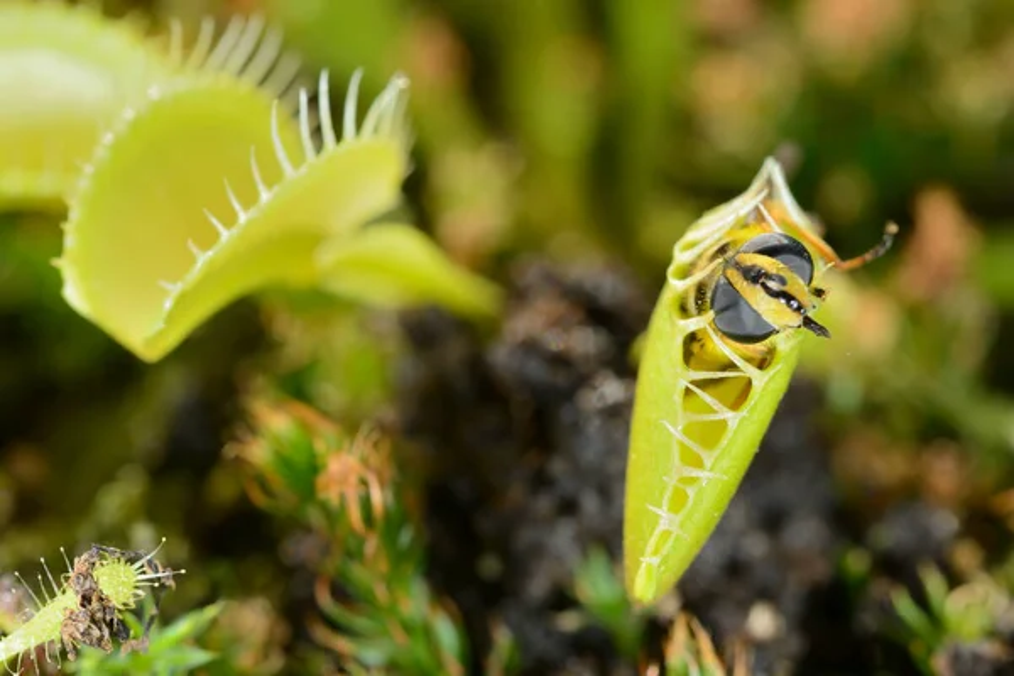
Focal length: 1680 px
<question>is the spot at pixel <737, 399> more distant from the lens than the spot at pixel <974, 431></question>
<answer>No.</answer>
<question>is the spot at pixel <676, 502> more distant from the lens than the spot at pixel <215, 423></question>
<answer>No.</answer>
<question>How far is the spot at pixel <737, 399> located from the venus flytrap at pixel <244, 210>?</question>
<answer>Roughly 3.3 centimeters.</answer>
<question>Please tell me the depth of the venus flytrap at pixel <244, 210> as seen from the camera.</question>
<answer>Roughly 9.4 centimeters.</answer>
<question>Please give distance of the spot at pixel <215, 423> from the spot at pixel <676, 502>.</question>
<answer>Roughly 3.9 centimeters.</answer>
